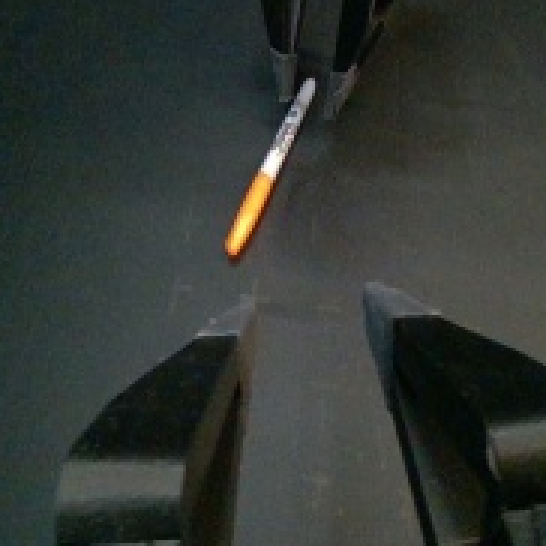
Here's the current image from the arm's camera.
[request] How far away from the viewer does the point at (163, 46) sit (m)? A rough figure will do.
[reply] 0.41 metres.
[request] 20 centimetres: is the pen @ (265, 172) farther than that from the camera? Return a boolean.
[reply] True
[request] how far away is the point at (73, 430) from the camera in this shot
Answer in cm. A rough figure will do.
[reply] 29 centimetres.
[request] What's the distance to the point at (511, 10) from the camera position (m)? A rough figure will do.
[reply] 0.41 metres.
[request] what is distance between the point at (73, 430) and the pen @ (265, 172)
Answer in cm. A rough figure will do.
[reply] 18 centimetres.
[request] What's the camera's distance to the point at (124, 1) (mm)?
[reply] 438 millimetres.
